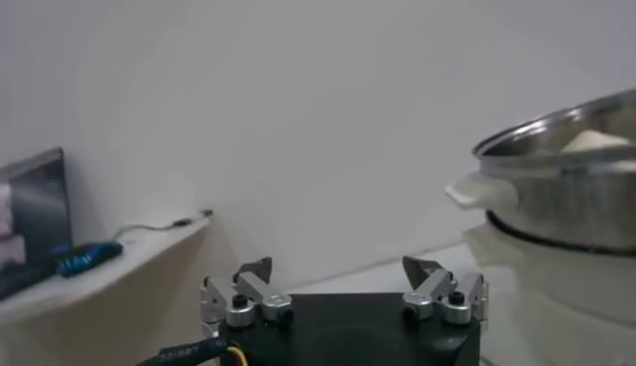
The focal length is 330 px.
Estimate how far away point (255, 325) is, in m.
0.149
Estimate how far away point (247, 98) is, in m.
0.652
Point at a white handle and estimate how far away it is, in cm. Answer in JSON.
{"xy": [478, 192], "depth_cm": 28.3}
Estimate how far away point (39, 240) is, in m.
0.672
